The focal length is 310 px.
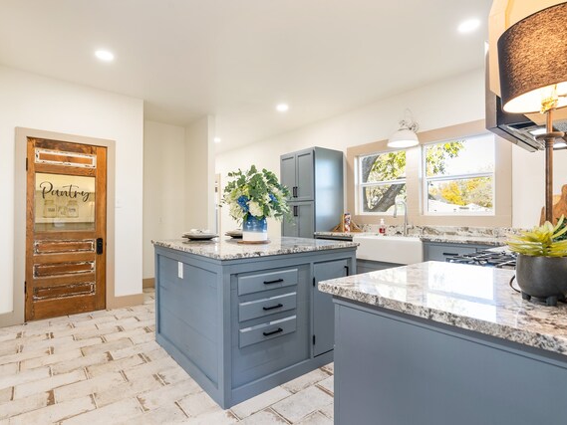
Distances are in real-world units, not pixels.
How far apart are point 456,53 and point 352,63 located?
103 centimetres

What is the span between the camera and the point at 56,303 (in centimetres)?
363

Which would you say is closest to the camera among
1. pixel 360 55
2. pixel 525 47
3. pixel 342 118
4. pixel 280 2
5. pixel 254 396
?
pixel 525 47

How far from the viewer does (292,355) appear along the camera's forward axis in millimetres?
2264

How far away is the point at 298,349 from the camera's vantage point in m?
2.30

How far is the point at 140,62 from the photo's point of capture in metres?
3.30

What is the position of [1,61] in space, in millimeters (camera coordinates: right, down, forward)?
(-3057, -1639, 3226)

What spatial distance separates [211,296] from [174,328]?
2.74ft

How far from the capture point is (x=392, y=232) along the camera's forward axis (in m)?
4.34

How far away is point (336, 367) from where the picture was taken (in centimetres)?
112

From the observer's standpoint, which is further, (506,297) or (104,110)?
(104,110)

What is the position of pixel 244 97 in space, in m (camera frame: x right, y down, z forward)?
(-0.55, -1.63, 4.35)

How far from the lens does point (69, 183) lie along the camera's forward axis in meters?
3.76

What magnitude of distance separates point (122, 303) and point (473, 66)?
5.13 metres

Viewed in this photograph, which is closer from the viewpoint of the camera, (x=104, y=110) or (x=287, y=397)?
(x=287, y=397)

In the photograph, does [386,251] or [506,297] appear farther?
[386,251]

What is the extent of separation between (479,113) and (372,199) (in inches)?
69.4

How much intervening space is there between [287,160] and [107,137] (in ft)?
8.78

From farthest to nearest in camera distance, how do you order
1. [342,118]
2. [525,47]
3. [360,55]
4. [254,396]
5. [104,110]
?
[342,118] → [104,110] → [360,55] → [254,396] → [525,47]

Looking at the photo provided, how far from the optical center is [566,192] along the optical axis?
2704mm

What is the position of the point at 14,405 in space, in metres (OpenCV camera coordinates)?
(-1.69, 1.21, 1.87)

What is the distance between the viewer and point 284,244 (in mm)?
2485

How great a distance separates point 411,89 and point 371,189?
4.87ft
